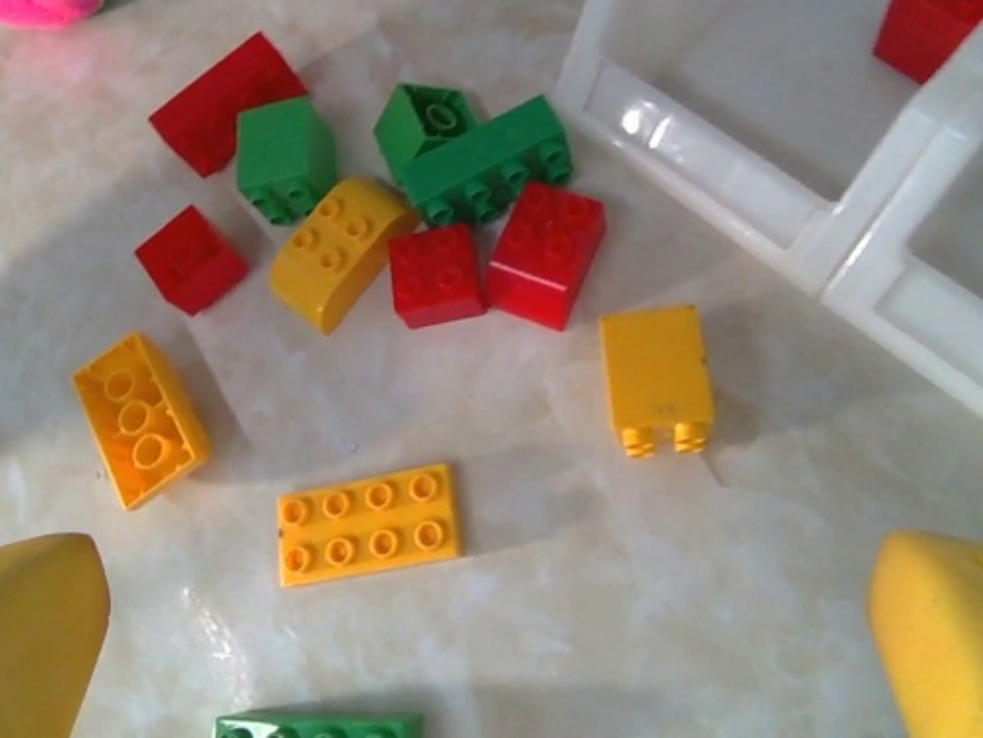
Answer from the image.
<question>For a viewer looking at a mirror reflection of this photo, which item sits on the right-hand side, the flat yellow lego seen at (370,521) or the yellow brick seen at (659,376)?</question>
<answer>the flat yellow lego</answer>
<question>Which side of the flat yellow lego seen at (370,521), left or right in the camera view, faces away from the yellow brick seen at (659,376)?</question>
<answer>left</answer>
